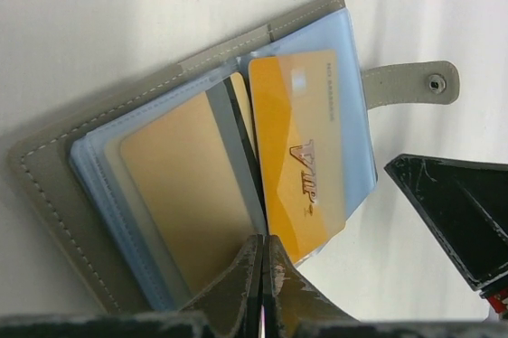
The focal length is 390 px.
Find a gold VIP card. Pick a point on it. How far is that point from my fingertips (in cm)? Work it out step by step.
Where the fingertips would meet: pixel (262, 243), depth ≈ 14.9 cm
Gold VIP card: pixel (294, 79), depth ≈ 15.0 cm
Forward = object depth - fingertip depth = 15.0 - 14.9 = 0.1 cm
Right of the fingertips ≈ 1.2 cm
Down from the fingertips ≈ -6.3 cm
Total distance = √(forward² + right² + down²) = √(0.1² + 1.2² + (-6.3)²) = 6.4 cm
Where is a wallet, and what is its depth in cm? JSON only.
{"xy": [49, 157], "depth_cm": 9.4}
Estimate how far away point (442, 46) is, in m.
0.29
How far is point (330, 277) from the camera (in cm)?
21.1
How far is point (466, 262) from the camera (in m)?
0.18
